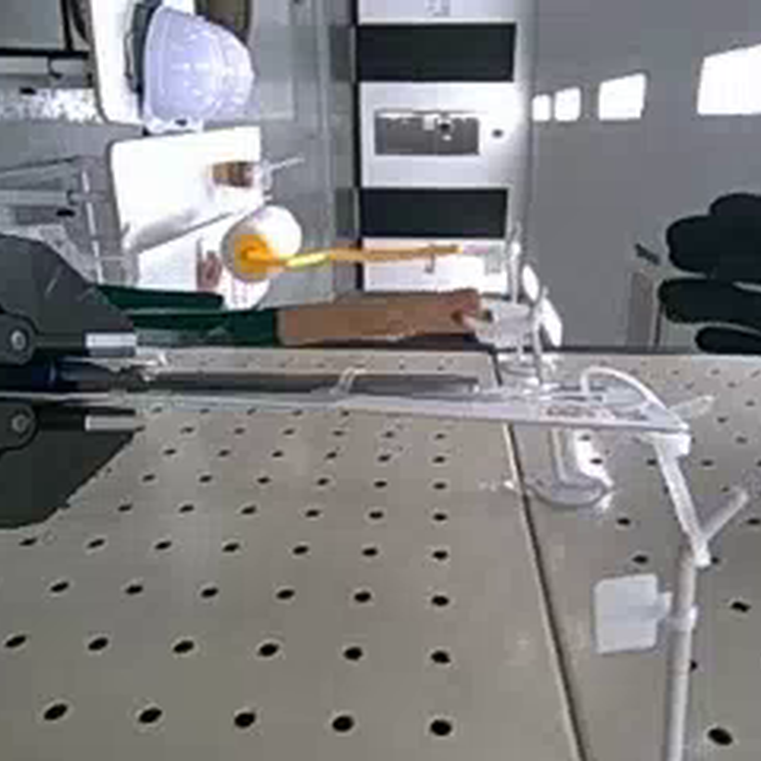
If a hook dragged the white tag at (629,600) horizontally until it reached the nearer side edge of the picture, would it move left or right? right
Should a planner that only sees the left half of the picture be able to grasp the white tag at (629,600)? no
